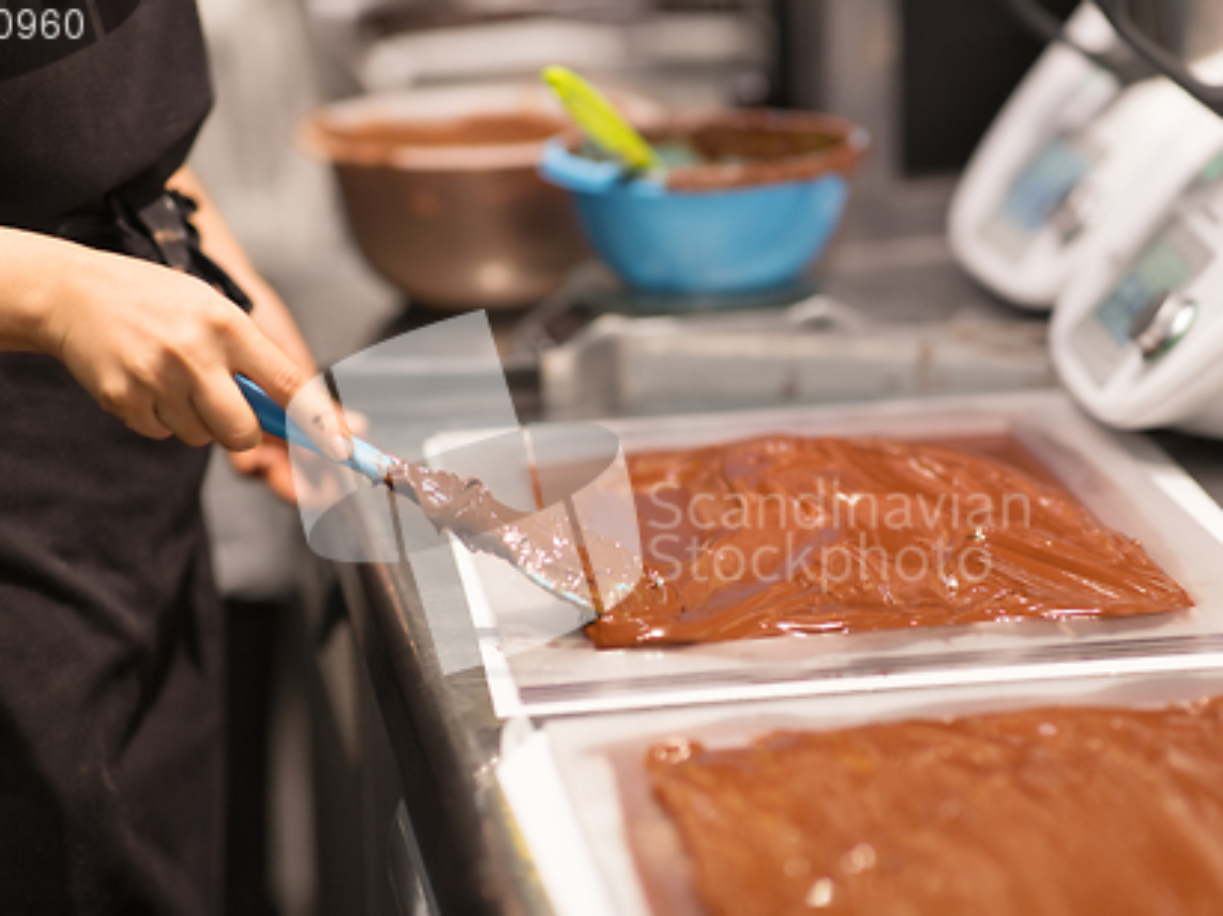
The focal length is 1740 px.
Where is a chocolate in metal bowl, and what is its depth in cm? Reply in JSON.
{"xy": [456, 191], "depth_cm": 140.3}
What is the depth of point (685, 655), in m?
0.934
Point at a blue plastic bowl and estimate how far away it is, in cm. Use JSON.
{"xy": [697, 224], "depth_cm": 134.2}
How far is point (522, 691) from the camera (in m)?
0.909
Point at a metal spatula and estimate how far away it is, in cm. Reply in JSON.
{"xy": [486, 518], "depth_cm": 97.7}
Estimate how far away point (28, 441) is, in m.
1.040
